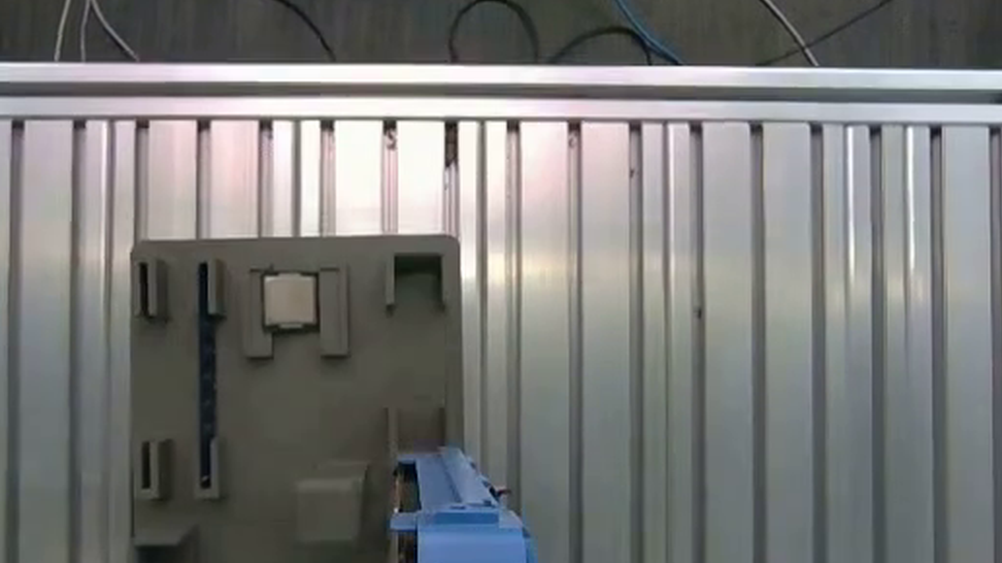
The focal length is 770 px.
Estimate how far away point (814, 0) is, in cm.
137.9
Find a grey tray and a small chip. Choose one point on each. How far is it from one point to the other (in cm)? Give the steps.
Grey tray: at (298, 443), depth ≈ 48.4 cm
Small chip: at (290, 301), depth ≈ 47.8 cm
Gap in the image plane ≈ 8.9 cm
Depth gap = 48.4 - 47.8 = 0.6 cm
Total distance = √(gap in the image plane² + depth gap²) = √(8.9² + 0.6²) = 8.9 cm
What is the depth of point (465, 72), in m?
0.50
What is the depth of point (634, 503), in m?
0.50
